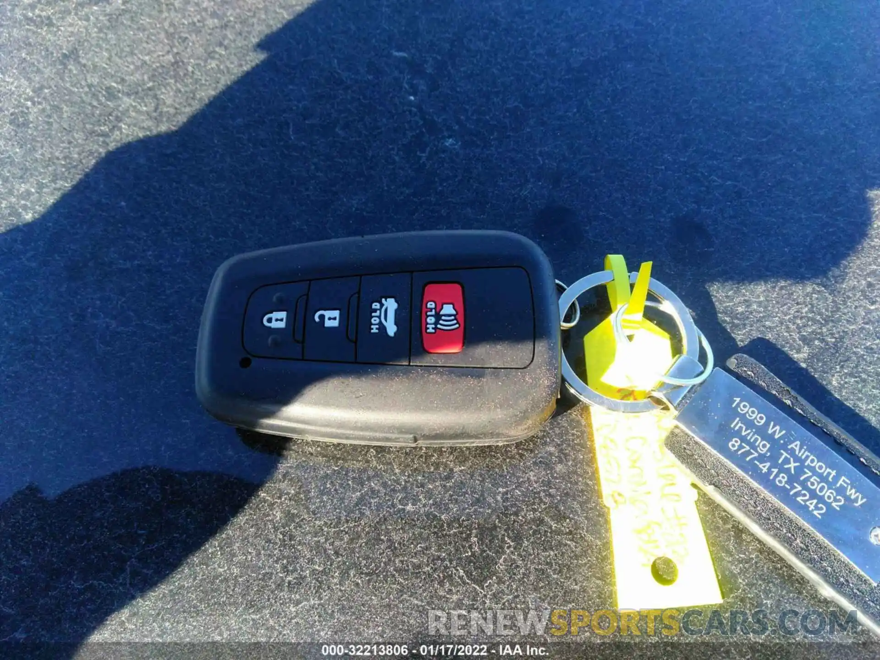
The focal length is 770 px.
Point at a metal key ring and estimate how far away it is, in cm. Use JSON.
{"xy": [675, 314], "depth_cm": 18.1}
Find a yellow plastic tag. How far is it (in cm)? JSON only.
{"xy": [644, 464], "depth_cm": 17.8}
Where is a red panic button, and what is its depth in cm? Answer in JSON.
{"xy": [442, 319], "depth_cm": 16.2}
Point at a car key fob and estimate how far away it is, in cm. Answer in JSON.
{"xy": [385, 340], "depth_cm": 16.2}
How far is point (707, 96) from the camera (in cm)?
20.7
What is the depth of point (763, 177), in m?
0.200
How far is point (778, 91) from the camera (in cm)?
20.8
